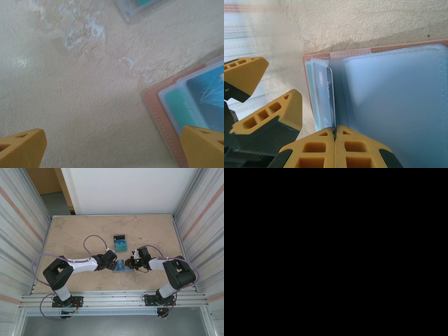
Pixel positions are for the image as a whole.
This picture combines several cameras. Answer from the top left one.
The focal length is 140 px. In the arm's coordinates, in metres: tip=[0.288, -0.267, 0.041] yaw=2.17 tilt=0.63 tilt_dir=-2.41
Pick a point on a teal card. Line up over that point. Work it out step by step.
Teal card: pixel (178, 110)
Going straight down, the gripper lands at: (114, 127)
Offset right in the picture ≈ 0.052 m
Offset up in the picture ≈ 0.014 m
Picture right, in the arm's axes = (cos(yaw), sin(yaw)) = (cos(2.17), sin(2.17)) = (-0.564, 0.826)
Picture up, in the arm's axes = (-sin(yaw), cos(yaw)) = (-0.826, -0.564)
Move = offset right × picture right + offset up × picture up = 0.052 × (-0.564, 0.826) + 0.014 × (-0.826, -0.564) = (-0.041, 0.035) m
New position = tip + move = (0.288, -0.267) + (-0.041, 0.035) = (0.247, -0.232) m
Distance to move = √((-0.041)² + 0.035²) = 0.054 m
Lined up before moving (within 0.02 m)? 0.054 ≥ 0.02, so no
